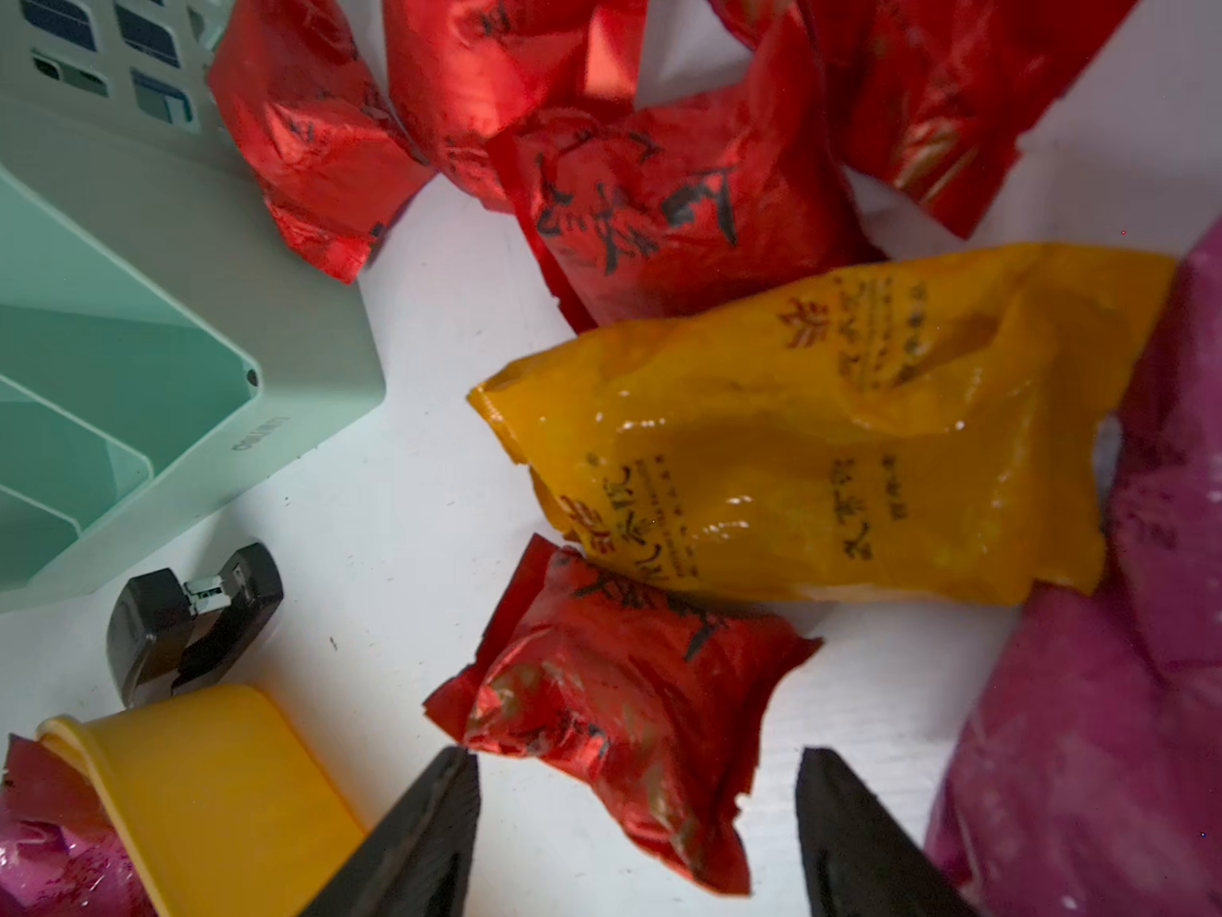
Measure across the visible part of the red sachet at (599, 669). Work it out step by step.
Real size ≈ 6.7 cm
Endpoints: (496, 610), (757, 761)
Size in the image = √((757 − 496)² + (761 − 610)²) = 302 px
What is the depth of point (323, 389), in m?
0.170
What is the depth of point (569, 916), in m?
0.172
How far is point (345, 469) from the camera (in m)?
0.204
